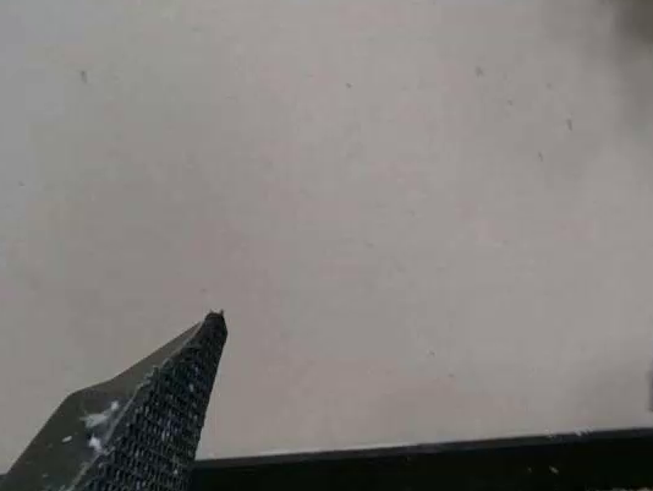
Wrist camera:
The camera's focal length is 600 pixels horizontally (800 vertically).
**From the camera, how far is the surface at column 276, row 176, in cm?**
54.1 cm

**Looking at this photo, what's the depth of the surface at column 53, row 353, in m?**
0.625 m

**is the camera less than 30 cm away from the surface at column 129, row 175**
no

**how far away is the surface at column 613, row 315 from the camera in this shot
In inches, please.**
20.8 in

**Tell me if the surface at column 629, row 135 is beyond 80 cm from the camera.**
no

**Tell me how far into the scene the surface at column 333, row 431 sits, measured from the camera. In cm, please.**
60.5 cm

